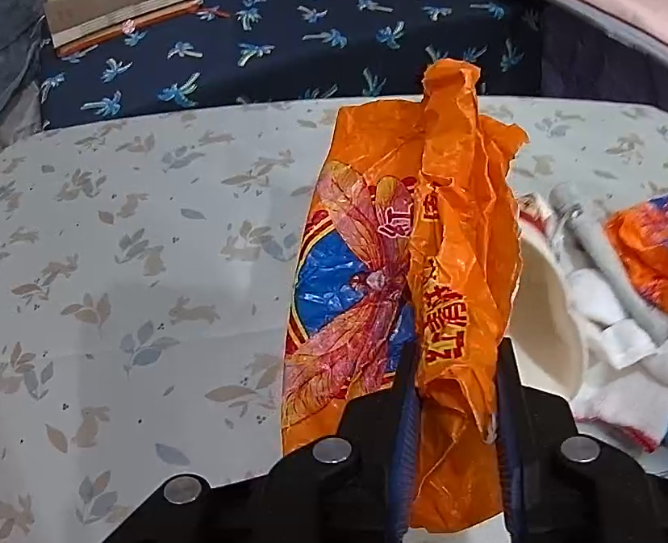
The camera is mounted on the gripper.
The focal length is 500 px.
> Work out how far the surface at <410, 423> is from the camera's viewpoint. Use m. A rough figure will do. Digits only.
0.10
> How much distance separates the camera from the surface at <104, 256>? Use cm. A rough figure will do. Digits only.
29
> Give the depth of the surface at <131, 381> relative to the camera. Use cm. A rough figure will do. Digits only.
23
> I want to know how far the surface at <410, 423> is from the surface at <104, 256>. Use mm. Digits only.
252
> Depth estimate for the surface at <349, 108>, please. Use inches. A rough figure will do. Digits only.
7
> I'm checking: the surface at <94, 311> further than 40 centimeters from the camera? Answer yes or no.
No.
